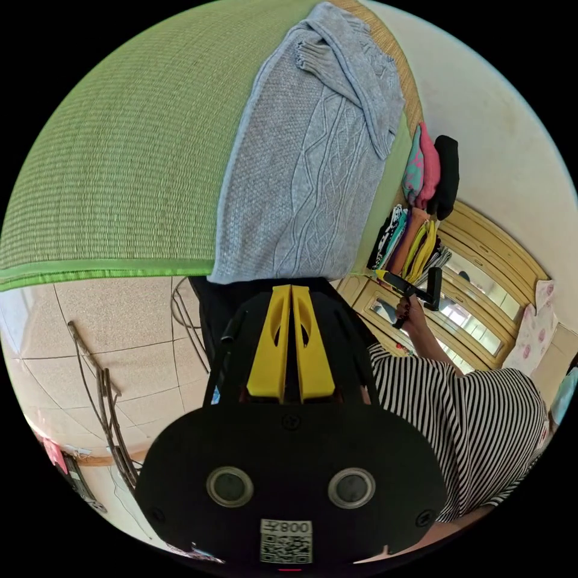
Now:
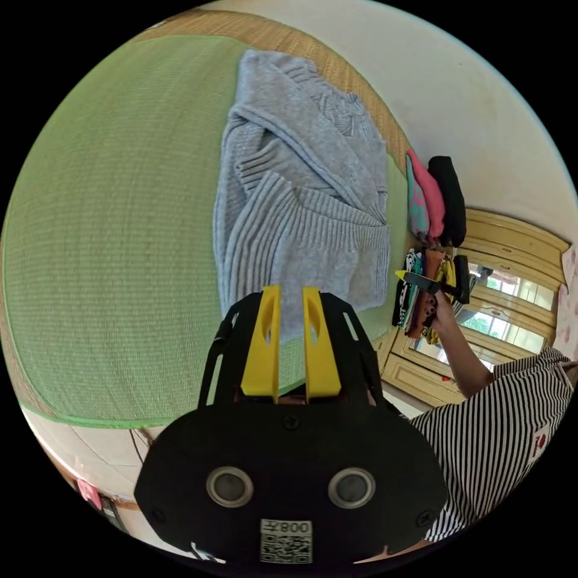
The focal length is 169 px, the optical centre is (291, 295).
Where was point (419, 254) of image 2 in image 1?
[405, 210]
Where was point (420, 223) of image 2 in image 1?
[414, 182]
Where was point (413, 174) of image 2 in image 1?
[419, 142]
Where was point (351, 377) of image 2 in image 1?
on the gripper
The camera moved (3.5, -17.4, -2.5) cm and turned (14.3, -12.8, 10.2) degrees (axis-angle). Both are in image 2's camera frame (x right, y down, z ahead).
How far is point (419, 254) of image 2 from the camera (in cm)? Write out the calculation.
Match in image 1: (405, 210)
Lens distortion: too large to triangulate
Depth by eye ≈ 64.6 cm
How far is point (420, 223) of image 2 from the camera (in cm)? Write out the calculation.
Match in image 1: (414, 182)
Lens distortion: too large to triangulate
Depth by eye ≈ 55.8 cm
